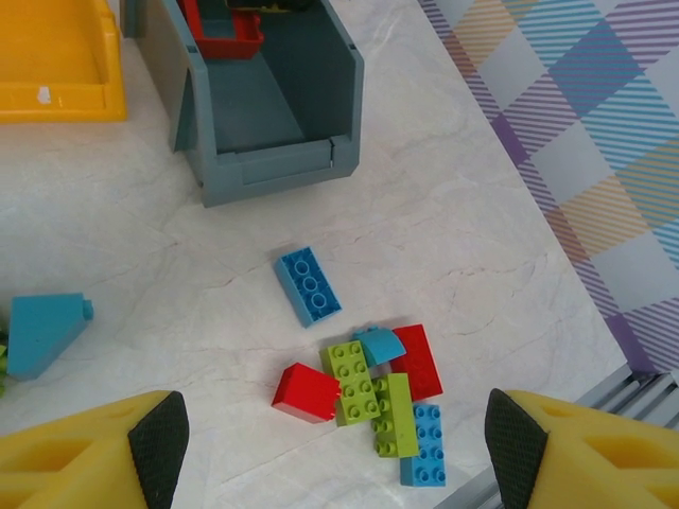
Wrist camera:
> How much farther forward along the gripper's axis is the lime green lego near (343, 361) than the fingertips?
About 203 millimetres
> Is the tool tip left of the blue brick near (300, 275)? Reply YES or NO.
NO
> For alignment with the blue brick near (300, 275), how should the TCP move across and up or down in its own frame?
28 millimetres left / 99 millimetres down
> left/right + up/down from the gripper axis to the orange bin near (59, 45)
248 millimetres left / 80 millimetres up
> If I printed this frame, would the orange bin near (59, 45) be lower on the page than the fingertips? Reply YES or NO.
NO
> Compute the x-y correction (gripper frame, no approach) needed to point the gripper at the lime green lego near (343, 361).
8 millimetres right / 156 millimetres down
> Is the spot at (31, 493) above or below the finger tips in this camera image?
Below
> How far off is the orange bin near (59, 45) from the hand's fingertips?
About 438 millimetres
